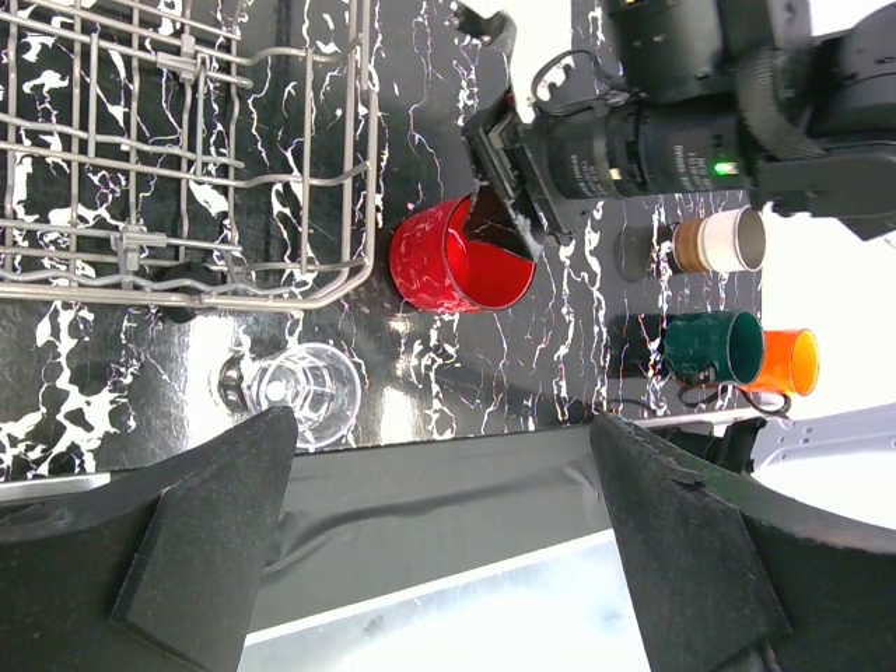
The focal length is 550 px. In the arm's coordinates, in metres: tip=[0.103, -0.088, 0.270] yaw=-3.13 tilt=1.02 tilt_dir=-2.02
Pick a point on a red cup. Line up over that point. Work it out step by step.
Red cup: pixel (445, 272)
Where the gripper would land: (211, 366)
Offset right in the picture ≈ 0.137 m
Offset up in the picture ≈ 0.066 m
Picture right, in the arm's axes = (cos(yaw), sin(yaw)) = (cos(-3.13), sin(-3.13)) = (-1.000, -0.012)
Picture up, in the arm's axes = (-sin(yaw), cos(yaw)) = (0.012, -1.000)
Move = offset right * picture right + offset up * picture up = 0.137 * (-1.000, -0.012) + 0.066 * (0.012, -1.000) = (-0.136, -0.068) m
New position = tip + move = (0.103, -0.088) + (-0.136, -0.068) = (-0.033, -0.156) m
Length of the move = sqrt((-0.136)^2 + (-0.068)^2) = 0.152 m
Lined up before the move (within 0.02 m)? 0.152 >= 0.02, so no
